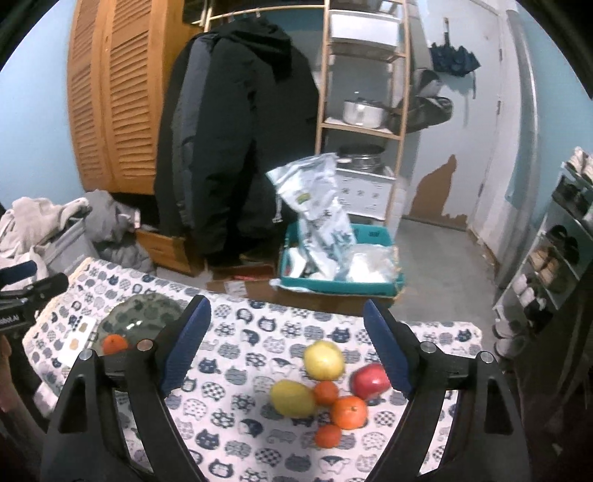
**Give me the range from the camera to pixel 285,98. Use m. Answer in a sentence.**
In camera coordinates, pixel 285,98 has a depth of 0.633 meters.

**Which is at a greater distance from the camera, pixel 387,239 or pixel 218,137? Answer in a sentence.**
Of pixel 387,239 and pixel 218,137, the camera is farther from pixel 387,239.

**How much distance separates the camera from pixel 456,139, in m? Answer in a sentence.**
The depth of pixel 456,139 is 1.165 meters.

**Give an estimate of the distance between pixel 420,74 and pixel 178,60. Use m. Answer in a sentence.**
Pixel 420,74 and pixel 178,60 sit about 0.827 meters from each other.

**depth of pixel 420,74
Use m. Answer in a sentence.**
The depth of pixel 420,74 is 0.545 meters.

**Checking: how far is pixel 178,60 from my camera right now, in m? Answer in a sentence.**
The distance between the lens and pixel 178,60 is 0.513 meters.

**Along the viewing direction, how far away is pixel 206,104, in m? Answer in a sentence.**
Looking through the camera, pixel 206,104 is about 0.521 meters away.

